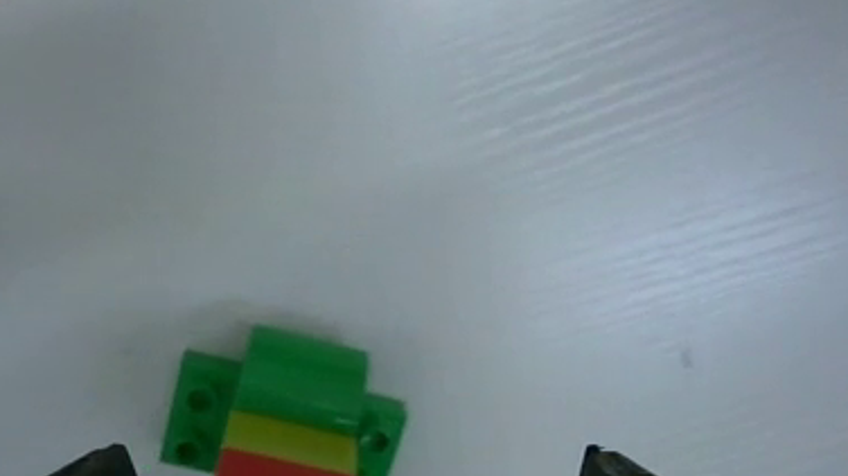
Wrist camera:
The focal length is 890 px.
Checking: how far is the green brick at pixel (303,380) from my camera right now? In cm, please. Tell me briefly.
Answer: Estimated at 22.3 centimeters.
Looking at the green brick at pixel (303,380), how wide is it? In cm, please. Tell me briefly.
Answer: Something like 3.1 centimeters.
